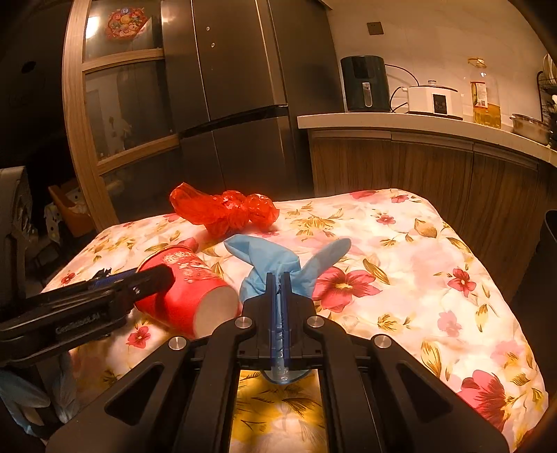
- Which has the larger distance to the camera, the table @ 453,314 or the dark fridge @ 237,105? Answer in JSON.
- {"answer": "dark fridge"}
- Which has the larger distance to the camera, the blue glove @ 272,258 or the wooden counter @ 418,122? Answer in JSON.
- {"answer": "wooden counter"}
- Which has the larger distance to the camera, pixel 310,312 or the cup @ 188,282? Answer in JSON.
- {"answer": "cup @ 188,282"}
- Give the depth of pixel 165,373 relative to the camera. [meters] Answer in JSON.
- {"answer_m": 0.050}
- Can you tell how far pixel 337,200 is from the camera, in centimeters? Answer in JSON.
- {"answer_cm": 39.6}
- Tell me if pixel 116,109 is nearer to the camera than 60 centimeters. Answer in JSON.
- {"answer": false}
